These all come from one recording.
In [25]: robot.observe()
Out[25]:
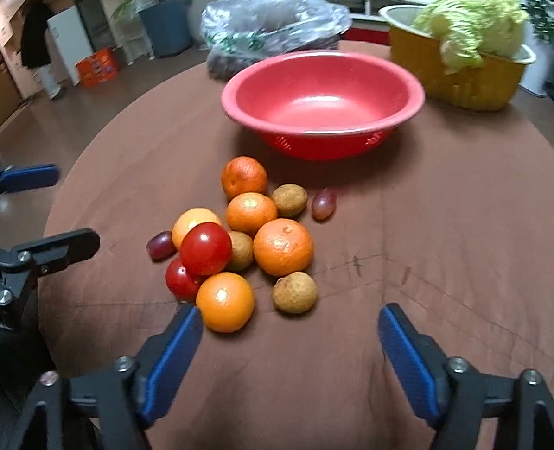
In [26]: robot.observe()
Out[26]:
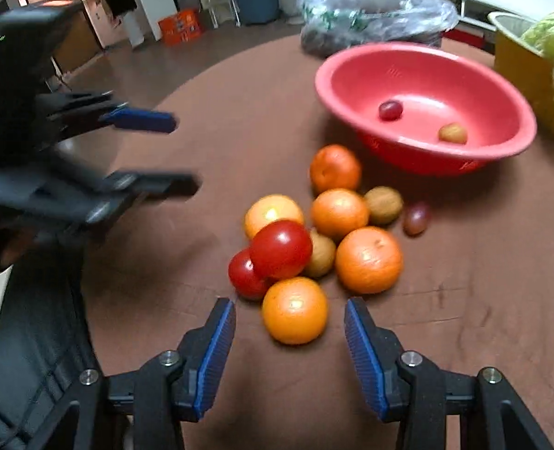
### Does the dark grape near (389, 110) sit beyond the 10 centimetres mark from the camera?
yes

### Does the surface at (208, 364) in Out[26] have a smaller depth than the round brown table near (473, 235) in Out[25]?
yes

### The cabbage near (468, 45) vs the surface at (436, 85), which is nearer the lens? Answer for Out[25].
the cabbage near (468, 45)

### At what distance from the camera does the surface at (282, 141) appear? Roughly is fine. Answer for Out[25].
~23 centimetres

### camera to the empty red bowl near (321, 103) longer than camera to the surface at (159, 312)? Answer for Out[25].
yes

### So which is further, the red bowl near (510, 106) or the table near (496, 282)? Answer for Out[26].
the red bowl

